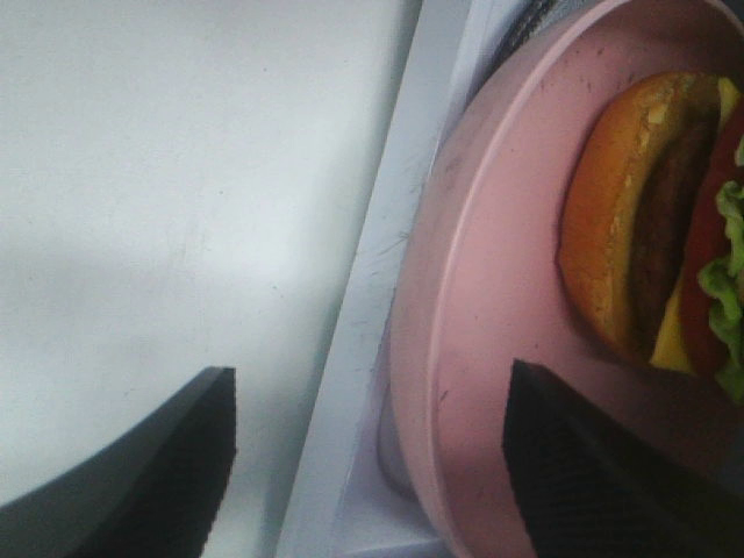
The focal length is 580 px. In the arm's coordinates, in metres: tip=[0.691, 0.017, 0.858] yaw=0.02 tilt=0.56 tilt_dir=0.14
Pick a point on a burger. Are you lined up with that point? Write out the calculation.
Burger: at (651, 221)
Going straight down, the gripper lands at: (209, 269)
Error right in the image ≈ 0.132 m
Error up in the image ≈ 0.017 m
Image right, in the arm's axes = (cos(yaw), sin(yaw)) = (cos(0.02), sin(0.02)) = (1.000, 0.020)
Image up, in the arm's axes = (-sin(yaw), cos(yaw)) = (-0.020, 1.000)
Move = error right × image right + error up × image up = 0.132 × (1.000, 0.020) + 0.017 × (-0.020, 1.000) = (0.132, 0.020) m
New position = tip + move = (0.691, 0.017) + (0.132, 0.020) = (0.823, 0.037) m
Distance to move = √(0.132² + 0.020²) = 0.134 m
Lined up (within 0.02 m)? 0.134 ≥ 0.02, so no
